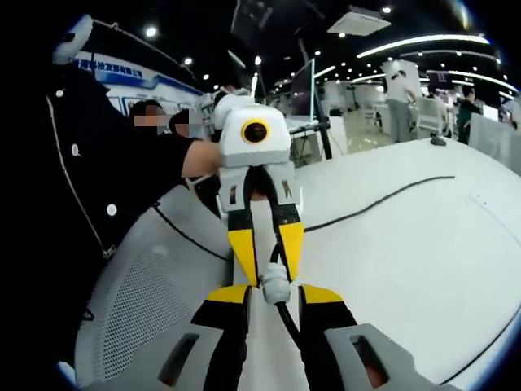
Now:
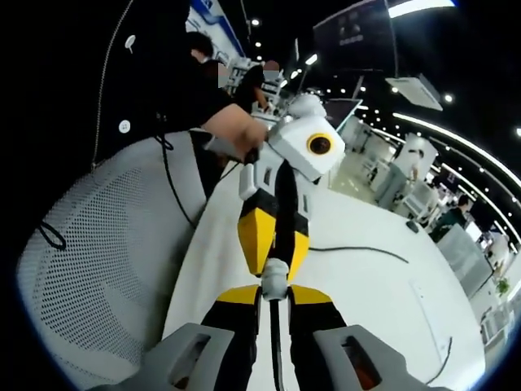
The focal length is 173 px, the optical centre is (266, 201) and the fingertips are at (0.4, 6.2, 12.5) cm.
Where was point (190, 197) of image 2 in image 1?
[214, 239]
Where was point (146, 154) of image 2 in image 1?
[151, 224]
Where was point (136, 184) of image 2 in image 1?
[155, 253]
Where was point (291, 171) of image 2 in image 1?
[262, 169]
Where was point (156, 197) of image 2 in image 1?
[180, 254]
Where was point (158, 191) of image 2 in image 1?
[180, 248]
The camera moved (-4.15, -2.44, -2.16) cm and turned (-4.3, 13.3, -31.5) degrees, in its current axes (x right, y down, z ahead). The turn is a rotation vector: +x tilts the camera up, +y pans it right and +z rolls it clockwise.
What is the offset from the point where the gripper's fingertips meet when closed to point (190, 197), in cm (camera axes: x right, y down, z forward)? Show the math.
Same point in image 1: (214, 239)
Lens distortion: too large to triangulate
Depth by eye: about 32.4 cm
Right of the camera: about -15.4 cm
Down from the camera: about -0.9 cm
Offset = (right, down, depth) - fingertips = (-15.4, -0.9, 32.4) - (0.4, 6.2, 12.5) = (-15.8, -7.1, 19.9) cm
Would the fingertips close on that exact spot? no
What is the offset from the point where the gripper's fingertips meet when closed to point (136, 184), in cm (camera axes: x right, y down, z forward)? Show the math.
Same point in image 1: (155, 253)
Lens distortion: large, but it has little effect on this depth
Without the rotation = (155, 253) rotated by (4.3, -13.3, 31.5) degrees = (79, 158)
Parallax in x = 79 - 136 = -57 px
Pixels from centre = 79 - 266 = -187 px
Depth = (focal length * move right - pixels from centre * move ahead) / parallax = (173 * (-4.15) - (-187) * (-2.16)) / (-57) = (-717.95 - 403.92) / (-57) = -1121.87 / (-57) = 19.7 cm
Right of the camera: about -18.9 cm
Down from the camera: about -2.5 cm
Offset = (right, down, depth) - fingertips = (-18.9, -2.5, 19.7) - (0.4, 6.2, 12.5) = (-19.3, -8.7, 7.2) cm
Would the fingertips close on that exact spot? no
